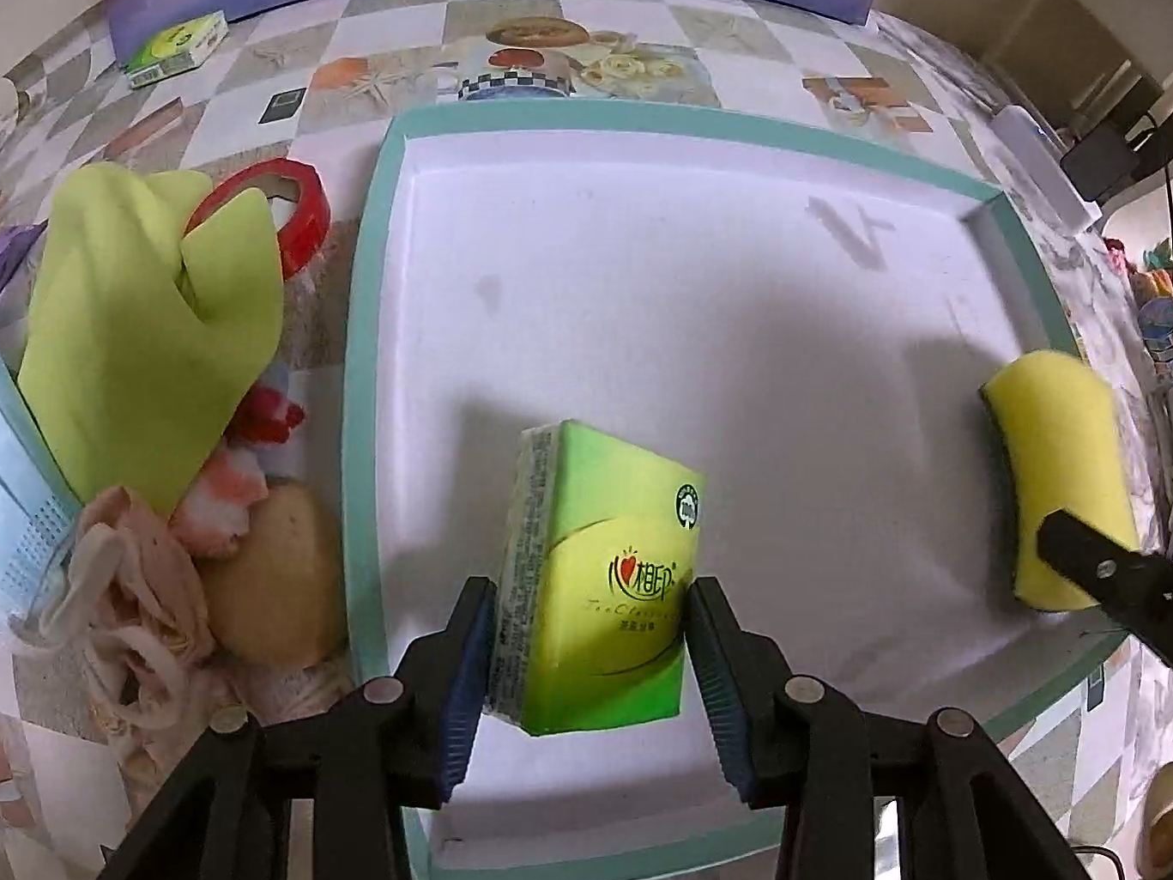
Would the camera flash's light be stronger by the time it reached the lime glove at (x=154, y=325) than at the red tape roll?
=> Yes.
Copying the photo's arrangement of the red tape roll and the green tissue pack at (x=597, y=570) onto a shelf, which side would the green tissue pack occupy, left or right?
=> Right.
Suppose the red tape roll is pushed on its right side, camera view. Does it slide toward the green tissue pack?
=> No.
Rotate this image 180 degrees: would the red tape roll then appear lower than the lime glove?
=> Yes.
Suppose both were swapped for identical balls at the same spots. Which ball would appear larger, the green tissue pack or the red tape roll?
=> The green tissue pack.
